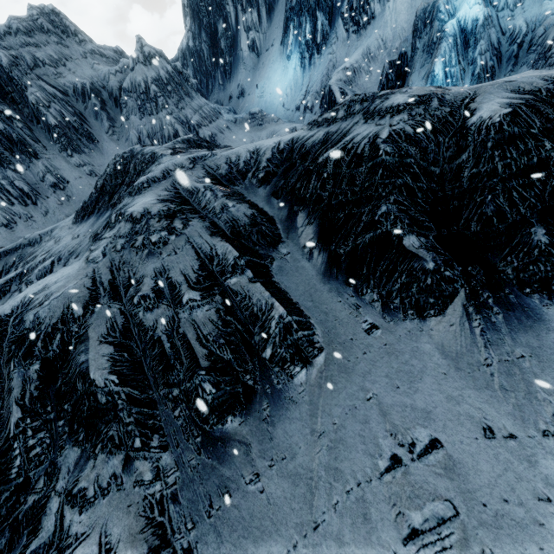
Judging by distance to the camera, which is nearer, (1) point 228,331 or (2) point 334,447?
(2) point 334,447

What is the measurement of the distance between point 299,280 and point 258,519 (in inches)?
99.0

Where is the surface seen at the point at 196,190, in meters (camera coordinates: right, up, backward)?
(-1.57, 1.71, -5.43)

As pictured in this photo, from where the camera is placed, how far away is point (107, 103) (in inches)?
645

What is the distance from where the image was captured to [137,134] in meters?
15.1

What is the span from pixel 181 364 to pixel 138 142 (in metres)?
16.0

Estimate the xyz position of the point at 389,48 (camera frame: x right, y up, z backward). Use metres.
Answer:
(5.77, 11.78, -14.26)

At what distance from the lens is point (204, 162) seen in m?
6.58

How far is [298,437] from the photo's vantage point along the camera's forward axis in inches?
103

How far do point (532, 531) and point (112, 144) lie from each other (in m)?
19.7

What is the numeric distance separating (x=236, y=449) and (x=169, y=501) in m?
0.68

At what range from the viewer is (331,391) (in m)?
2.79

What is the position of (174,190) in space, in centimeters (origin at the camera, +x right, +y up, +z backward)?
(-213, 181, -576)

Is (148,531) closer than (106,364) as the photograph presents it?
Yes

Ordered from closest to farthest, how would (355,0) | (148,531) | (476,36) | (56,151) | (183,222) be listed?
(148,531), (183,222), (476,36), (56,151), (355,0)

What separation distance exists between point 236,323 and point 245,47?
94.2ft

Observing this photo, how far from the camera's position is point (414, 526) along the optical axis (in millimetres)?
2000

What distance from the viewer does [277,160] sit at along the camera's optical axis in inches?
220

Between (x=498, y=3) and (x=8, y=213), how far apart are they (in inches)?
803

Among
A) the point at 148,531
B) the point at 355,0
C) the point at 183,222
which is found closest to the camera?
the point at 148,531

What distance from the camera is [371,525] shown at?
2.07 meters

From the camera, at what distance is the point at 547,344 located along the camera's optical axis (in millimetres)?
2547

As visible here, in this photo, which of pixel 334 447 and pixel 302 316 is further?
pixel 302 316
